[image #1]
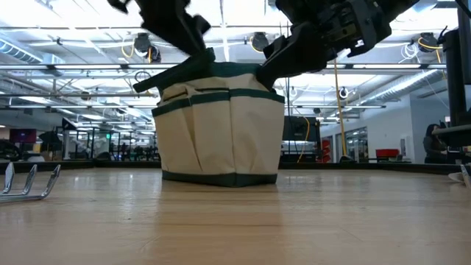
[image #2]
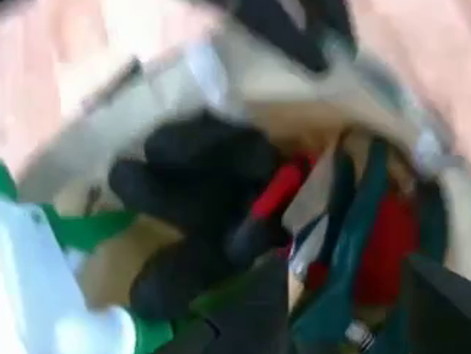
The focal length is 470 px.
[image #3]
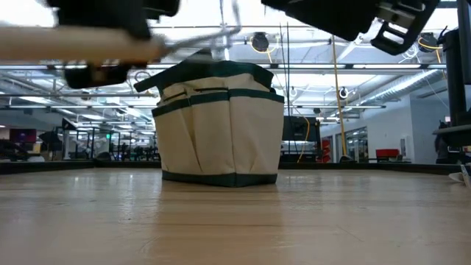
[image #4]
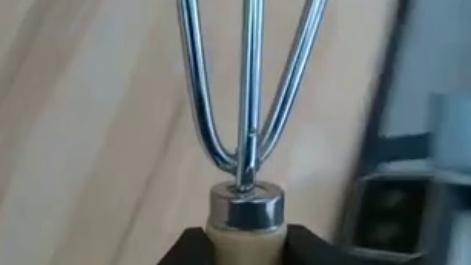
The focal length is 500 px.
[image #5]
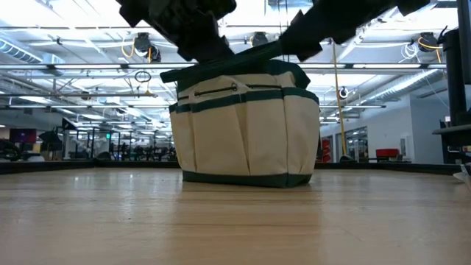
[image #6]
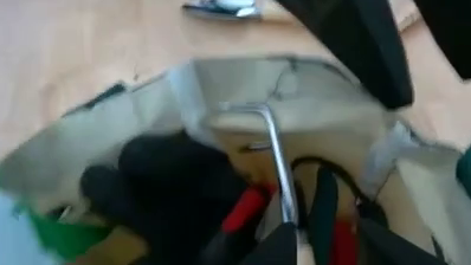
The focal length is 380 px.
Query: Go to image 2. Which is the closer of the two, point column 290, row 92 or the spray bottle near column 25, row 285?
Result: The spray bottle near column 25, row 285 is closer.
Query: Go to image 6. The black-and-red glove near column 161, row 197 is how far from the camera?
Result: Approximately 15.0 cm.
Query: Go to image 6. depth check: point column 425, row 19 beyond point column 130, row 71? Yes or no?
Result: no
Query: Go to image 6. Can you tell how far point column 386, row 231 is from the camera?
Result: I'd estimate 9.1 cm.
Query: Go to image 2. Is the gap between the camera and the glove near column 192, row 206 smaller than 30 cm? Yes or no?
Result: yes
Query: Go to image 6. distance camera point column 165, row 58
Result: It's 35.5 cm away.
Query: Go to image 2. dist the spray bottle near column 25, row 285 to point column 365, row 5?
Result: The distance is about 26.5 cm.
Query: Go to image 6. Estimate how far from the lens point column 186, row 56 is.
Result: 35.4 cm from the camera.
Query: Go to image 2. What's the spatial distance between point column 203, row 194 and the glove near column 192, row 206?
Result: About 0.7 cm.
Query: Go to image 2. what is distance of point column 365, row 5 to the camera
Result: Roughly 30.5 cm.
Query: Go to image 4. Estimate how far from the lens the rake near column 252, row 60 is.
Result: The depth is 9.4 cm.
